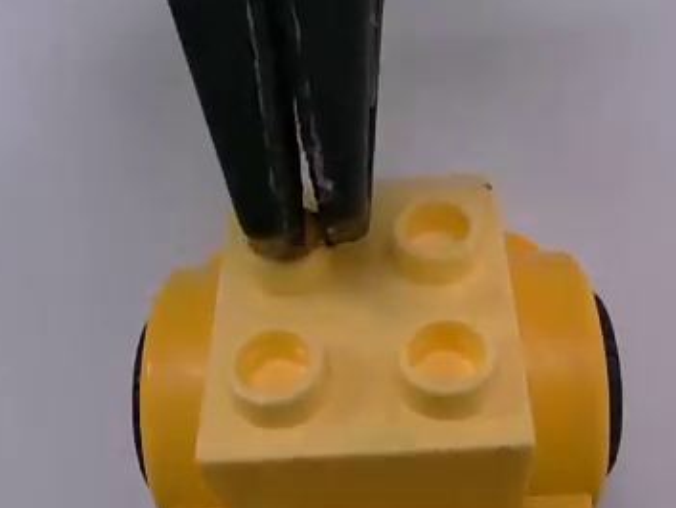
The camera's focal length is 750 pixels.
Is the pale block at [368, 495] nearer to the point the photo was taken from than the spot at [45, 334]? yes
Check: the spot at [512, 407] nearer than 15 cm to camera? yes
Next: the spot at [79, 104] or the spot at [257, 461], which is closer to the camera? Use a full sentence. Between the spot at [79, 104] and the spot at [257, 461], the lens is nearest to the spot at [257, 461].
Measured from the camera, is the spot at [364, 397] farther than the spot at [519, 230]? no
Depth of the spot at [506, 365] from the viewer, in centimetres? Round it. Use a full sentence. Looking through the camera, the spot at [506, 365] is about 7 cm away.
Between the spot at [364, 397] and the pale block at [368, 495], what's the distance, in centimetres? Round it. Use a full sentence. Measured point to point, the spot at [364, 397] and the pale block at [368, 495] are 1 cm apart.
